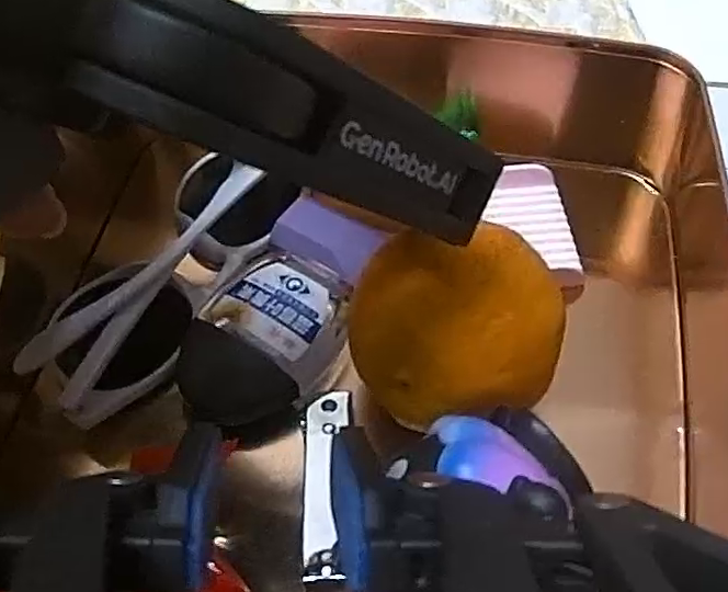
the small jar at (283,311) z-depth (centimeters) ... 21.8
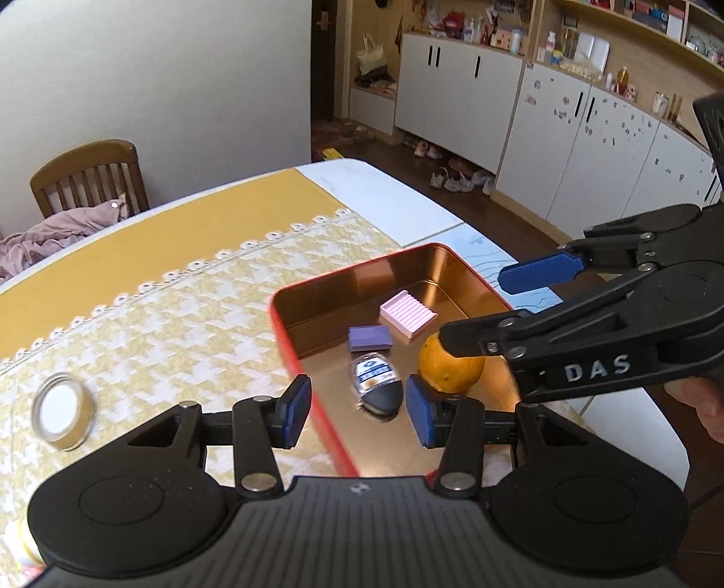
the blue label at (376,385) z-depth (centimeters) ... 25.9
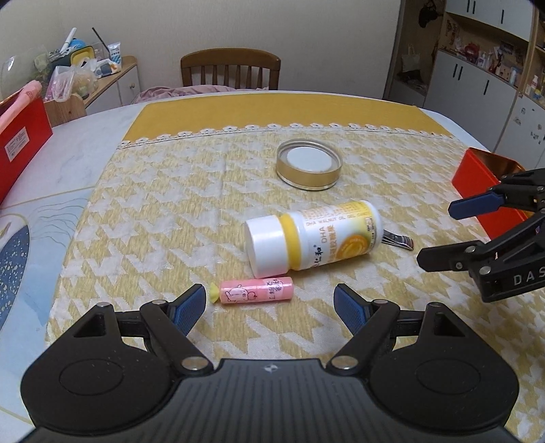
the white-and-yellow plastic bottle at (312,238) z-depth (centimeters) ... 17.5
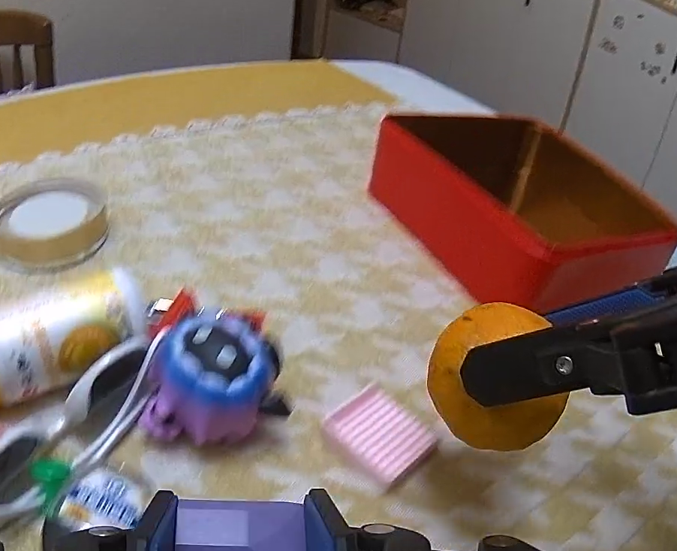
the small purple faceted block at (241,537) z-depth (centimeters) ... 13.2
